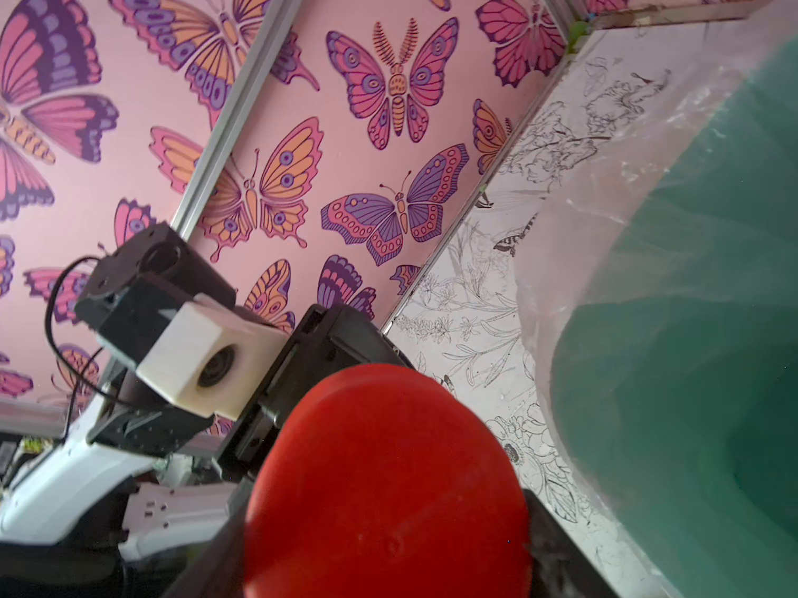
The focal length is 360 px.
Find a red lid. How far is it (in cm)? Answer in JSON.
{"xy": [388, 515], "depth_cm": 7.6}
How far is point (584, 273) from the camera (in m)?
0.162
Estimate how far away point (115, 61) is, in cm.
44.4
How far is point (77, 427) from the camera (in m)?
0.279
